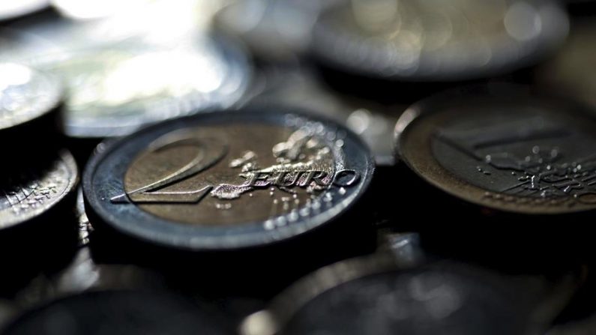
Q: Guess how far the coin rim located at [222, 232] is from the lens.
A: 8.5 centimetres
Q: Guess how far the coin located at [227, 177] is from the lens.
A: 9.4 centimetres
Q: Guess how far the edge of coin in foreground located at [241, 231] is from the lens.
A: 8.5 centimetres
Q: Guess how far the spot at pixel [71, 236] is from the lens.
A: 9.1 centimetres
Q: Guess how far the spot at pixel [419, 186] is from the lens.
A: 9.1 centimetres
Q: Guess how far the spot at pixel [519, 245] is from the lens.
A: 8.9 centimetres
